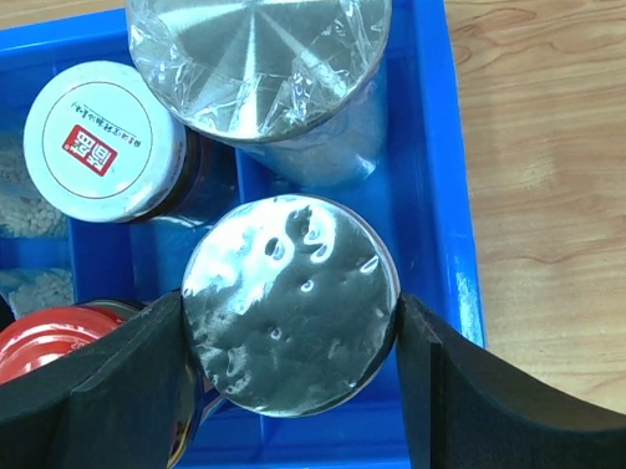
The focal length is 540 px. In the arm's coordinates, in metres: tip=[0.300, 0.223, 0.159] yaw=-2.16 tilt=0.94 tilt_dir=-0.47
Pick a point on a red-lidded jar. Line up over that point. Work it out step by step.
Red-lidded jar: at (56, 331)
Going straight down, the gripper lands at: (292, 312)
Gap right in the image ≈ -0.071 m
Gap up in the image ≈ -0.007 m
Image right, in the arm's axes = (cos(yaw), sin(yaw)) = (cos(-2.16), sin(-2.16)) = (-0.556, -0.831)
Image up, in the arm's axes = (-sin(yaw), cos(yaw)) = (0.831, -0.556)
Move = gap right * image right + gap up * image up = -0.071 * (-0.556, -0.831) + (-0.007) * (0.831, -0.556) = (0.034, 0.063) m
New position = tip + move = (0.300, 0.223) + (0.034, 0.063) = (0.334, 0.286) m
Length of the move = sqrt(0.034^2 + 0.063^2) = 0.072 m
Lined up before the move (within 0.02 m)? 0.072 >= 0.02, so no
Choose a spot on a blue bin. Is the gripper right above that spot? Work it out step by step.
Blue bin: at (339, 449)
Going straight down, the gripper lands at: (292, 312)
Gap right in the image ≈ 0.004 m
Gap up in the image ≈ -0.060 m
Image right, in the arm's axes = (cos(yaw), sin(yaw)) = (cos(-2.16), sin(-2.16)) = (-0.556, -0.831)
Image up, in the arm's axes = (-sin(yaw), cos(yaw)) = (0.831, -0.556)
Move = gap right * image right + gap up * image up = 0.004 * (-0.556, -0.831) + (-0.060) * (0.831, -0.556) = (-0.052, 0.030) m
New position = tip + move = (0.300, 0.223) + (-0.052, 0.030) = (0.248, 0.253) m
Length of the move = sqrt((-0.052)^2 + 0.030^2) = 0.060 m
Lined up (within 0.02 m)? 0.060 >= 0.02, so no
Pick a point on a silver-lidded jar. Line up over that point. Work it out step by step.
Silver-lidded jar: at (290, 281)
Going straight down, the gripper lands at: (292, 312)
Gap right in the image ≈ 0.003 m
Gap up in the image ≈ 0.008 m
Image right, in the arm's axes = (cos(yaw), sin(yaw)) = (cos(-2.16), sin(-2.16)) = (-0.556, -0.831)
Image up, in the arm's axes = (-sin(yaw), cos(yaw)) = (0.831, -0.556)
Move = gap right * image right + gap up * image up = 0.003 * (-0.556, -0.831) + 0.008 * (0.831, -0.556) = (0.005, -0.007) m
New position = tip + move = (0.300, 0.223) + (0.005, -0.007) = (0.305, 0.216) m
Length of the move = sqrt(0.005^2 + (-0.007)^2) = 0.009 m
Lined up before the move (within 0.02 m)? 0.009 < 0.02, so yes
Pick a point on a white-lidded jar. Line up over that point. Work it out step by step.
White-lidded jar: at (111, 152)
Going straight down, the gripper lands at: (292, 312)
Gap right in the image ≈ -0.077 m
Gap up in the image ≈ 0.056 m
Image right, in the arm's axes = (cos(yaw), sin(yaw)) = (cos(-2.16), sin(-2.16)) = (-0.556, -0.831)
Image up, in the arm's axes = (-sin(yaw), cos(yaw)) = (0.831, -0.556)
Move = gap right * image right + gap up * image up = -0.077 * (-0.556, -0.831) + 0.056 * (0.831, -0.556) = (0.089, 0.033) m
New position = tip + move = (0.300, 0.223) + (0.089, 0.033) = (0.389, 0.256) m
Length of the move = sqrt(0.089^2 + 0.033^2) = 0.095 m
Lined up before the move (within 0.02 m)? 0.095 >= 0.02, so no
